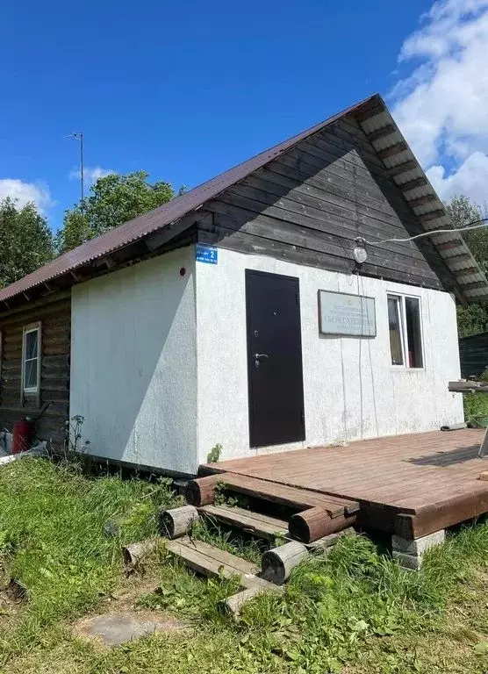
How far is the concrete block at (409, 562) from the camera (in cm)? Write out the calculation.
Endpoints: (392, 557), (422, 562)
Real size ~ 21.3 cm
Apparent size = sqrt((422 - 392)**2 + (562 - 557)**2) = 30 px
Focal length ~ 500 px
Depth = focal length * real size / apparent size = 500 * 21.3 / 30 = 355.0 cm
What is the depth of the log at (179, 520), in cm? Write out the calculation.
Endpoints: (159, 527), (199, 517)
Real size ~ 36.1 cm
Apparent size = sqrt((199 - 159)**2 + (527 - 517)**2) = 41 px
Depth = focal length * real size / apparent size = 500 * 36.1 / 41 = 440.2 cm
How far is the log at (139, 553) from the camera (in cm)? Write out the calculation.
Endpoints: (122, 554), (157, 543)
Real size ~ 29.8 cm
Apparent size = sqrt((157 - 122)**2 + (554 - 543)**2) = 37 px
Depth = focal length * real size / apparent size = 500 * 29.8 / 37 = 402.7 cm
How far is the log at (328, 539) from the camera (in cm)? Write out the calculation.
Endpoints: (308, 551), (354, 529)
Real size ~ 36.5 cm
Apparent size = sqrt((354 - 308)**2 + (551 - 529)**2) = 51 px
Depth = focal length * real size / apparent size = 500 * 36.5 / 51 = 357.8 cm
